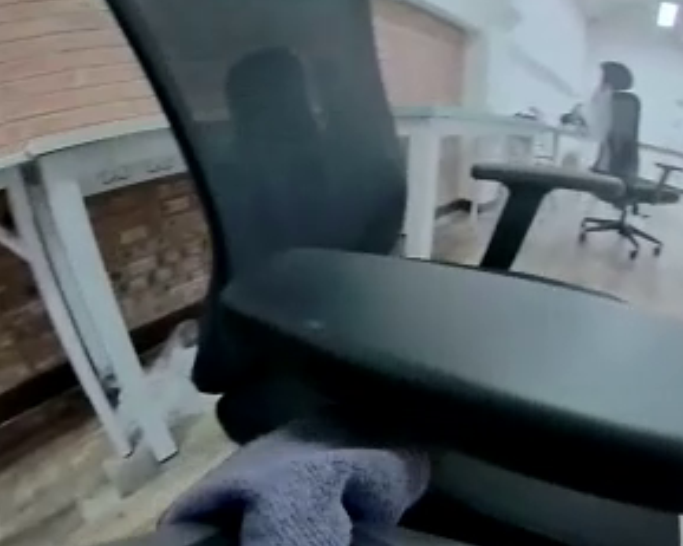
<question>Work out how far the armrest at (528,379) is from the camera's viewpoint. (Unit: cm) Format: JSON</question>
<answer>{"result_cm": 10.9}</answer>
<question>How much distance lies between pixel (362,133) and the armrest at (528,379), point to point (cm)? Format: JSON</question>
<answer>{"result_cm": 47.0}</answer>
<question>Range to pixel (176,277) (cm)? Format: JSON</question>
<answer>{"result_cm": 125.6}</answer>
